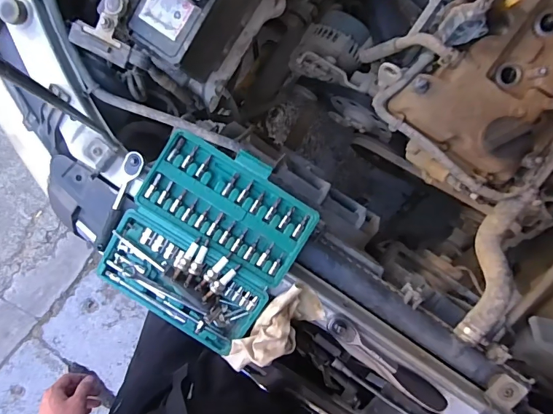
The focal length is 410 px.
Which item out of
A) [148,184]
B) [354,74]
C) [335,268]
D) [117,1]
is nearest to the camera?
[117,1]

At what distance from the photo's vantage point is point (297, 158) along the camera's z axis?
759 millimetres

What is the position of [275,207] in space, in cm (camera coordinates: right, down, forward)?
(-0.5, 0.2, 57.8)

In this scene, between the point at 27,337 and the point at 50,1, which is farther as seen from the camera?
the point at 27,337

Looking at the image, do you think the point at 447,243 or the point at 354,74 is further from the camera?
the point at 447,243

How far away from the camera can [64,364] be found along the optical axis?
162.4 centimetres

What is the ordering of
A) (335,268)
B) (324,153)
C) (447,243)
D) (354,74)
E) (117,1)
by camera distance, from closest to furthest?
(117,1), (335,268), (354,74), (447,243), (324,153)

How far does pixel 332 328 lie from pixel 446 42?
430 mm

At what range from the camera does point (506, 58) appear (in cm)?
64.2

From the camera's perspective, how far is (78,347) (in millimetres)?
1606

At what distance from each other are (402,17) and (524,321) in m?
0.631

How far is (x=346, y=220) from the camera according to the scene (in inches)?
27.32

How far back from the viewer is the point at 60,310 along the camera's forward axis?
1.591m

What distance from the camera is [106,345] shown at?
1.609 m

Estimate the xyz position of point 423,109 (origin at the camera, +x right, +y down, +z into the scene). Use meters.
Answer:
(0.210, -0.141, 0.647)

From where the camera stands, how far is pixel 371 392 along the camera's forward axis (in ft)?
2.077

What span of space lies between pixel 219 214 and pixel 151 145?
19.9cm

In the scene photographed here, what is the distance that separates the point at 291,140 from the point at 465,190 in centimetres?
46.0

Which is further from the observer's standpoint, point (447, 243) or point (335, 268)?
point (447, 243)

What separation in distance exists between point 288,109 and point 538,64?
3.092 feet

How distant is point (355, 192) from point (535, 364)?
2.617ft

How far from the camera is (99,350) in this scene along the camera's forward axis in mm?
1614

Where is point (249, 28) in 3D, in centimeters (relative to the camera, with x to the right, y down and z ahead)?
(-5.0, -29.7, 70.2)
